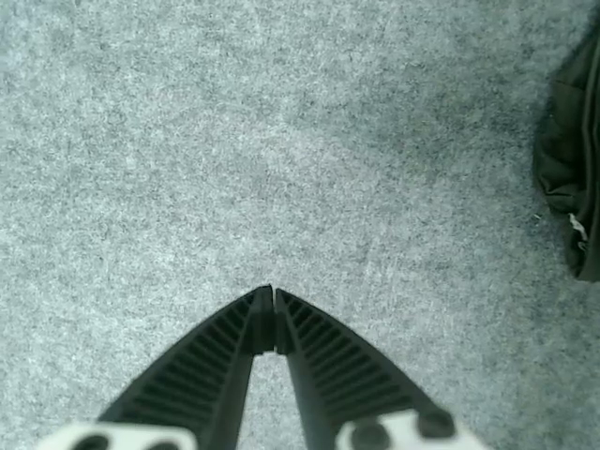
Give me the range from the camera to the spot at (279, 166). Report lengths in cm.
In camera coordinates, the spot at (279, 166) has a depth of 23.0 centimetres.
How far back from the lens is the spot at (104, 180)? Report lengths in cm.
From where the picture was taken, the spot at (104, 180) is about 23.8 centimetres away.
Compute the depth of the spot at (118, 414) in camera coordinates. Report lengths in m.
The distance between the lens and the spot at (118, 414) is 0.079 metres.
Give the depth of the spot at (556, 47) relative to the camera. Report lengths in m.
The camera is separated from the spot at (556, 47) by 0.212 metres.
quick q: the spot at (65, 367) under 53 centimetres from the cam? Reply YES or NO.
YES
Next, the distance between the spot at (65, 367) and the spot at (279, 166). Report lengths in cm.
Measured in 3D, the distance from the spot at (65, 367) to the spot at (279, 166) is 18.2 centimetres.
